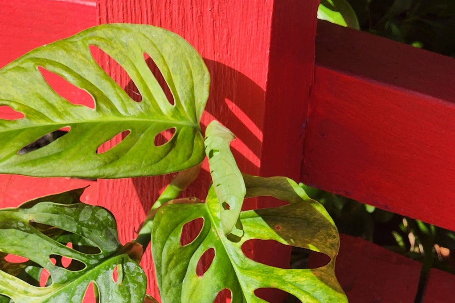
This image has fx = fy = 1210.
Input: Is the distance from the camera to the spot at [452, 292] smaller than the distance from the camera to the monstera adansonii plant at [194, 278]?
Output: No
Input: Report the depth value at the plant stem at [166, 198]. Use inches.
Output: Roughly 33.3 inches.
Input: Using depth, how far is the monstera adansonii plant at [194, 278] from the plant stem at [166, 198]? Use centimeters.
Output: It's about 7.9 centimeters.
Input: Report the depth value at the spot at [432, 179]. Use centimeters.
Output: It's 88.5 centimeters away.
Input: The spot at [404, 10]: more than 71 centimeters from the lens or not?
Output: Yes
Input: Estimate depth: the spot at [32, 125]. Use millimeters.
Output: Roughly 768 millimeters.
